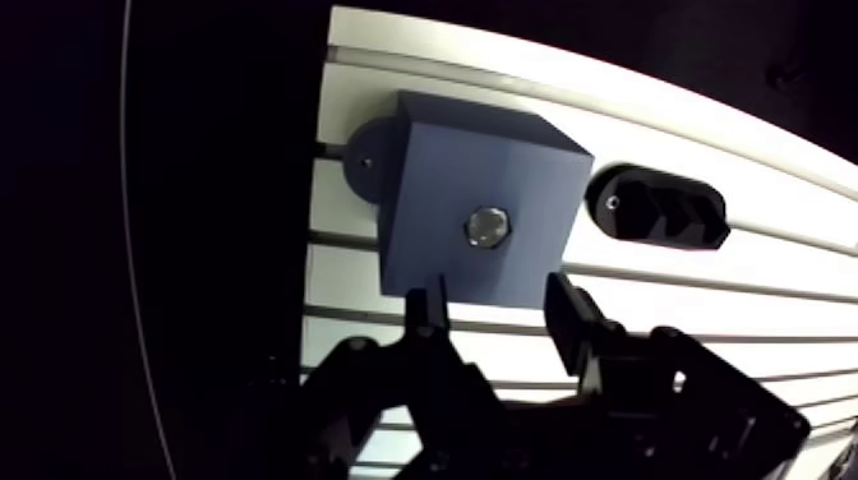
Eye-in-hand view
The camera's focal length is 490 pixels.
Write the position of the bolt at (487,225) relative to the camera as x, y, z, in cm, using the axes x right, y down, z forward. (3.0, -0.8, 19.3)
